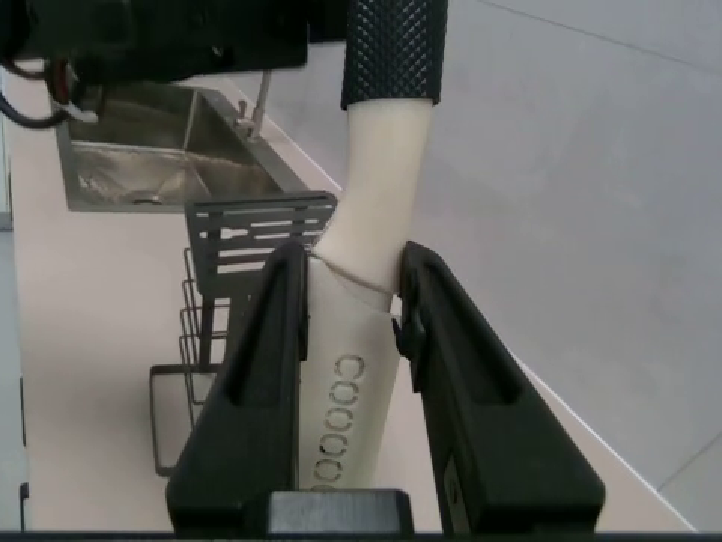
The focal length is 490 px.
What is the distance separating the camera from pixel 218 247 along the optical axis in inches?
12.05

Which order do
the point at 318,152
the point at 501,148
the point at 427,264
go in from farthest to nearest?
the point at 318,152
the point at 501,148
the point at 427,264

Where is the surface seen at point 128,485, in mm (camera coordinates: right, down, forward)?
(-177, 163, 358)

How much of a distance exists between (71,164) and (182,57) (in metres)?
0.645

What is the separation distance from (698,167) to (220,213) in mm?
499

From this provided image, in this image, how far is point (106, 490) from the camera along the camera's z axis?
0.350 m

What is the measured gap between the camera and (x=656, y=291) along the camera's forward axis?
0.582 metres

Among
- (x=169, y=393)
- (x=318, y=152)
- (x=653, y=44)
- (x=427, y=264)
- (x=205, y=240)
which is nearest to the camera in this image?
(x=427, y=264)

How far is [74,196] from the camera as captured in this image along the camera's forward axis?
25.67 inches

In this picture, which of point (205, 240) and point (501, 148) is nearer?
point (205, 240)

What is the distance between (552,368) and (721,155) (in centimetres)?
31.7

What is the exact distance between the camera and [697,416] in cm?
55.6

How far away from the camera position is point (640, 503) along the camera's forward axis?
50.8cm

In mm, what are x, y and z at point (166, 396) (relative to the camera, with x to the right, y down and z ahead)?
(-177, 114, 431)

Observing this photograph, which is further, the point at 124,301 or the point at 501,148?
the point at 501,148

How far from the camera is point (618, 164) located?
0.606m

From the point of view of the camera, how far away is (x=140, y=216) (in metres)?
0.657

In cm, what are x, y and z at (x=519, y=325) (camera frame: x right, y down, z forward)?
(22.8, 8.0, 73.4)

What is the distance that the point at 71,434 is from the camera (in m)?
0.376

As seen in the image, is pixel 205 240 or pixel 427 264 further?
pixel 205 240

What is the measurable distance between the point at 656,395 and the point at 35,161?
895 millimetres

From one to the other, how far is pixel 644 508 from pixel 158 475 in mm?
462

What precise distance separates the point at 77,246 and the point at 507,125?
60.9cm
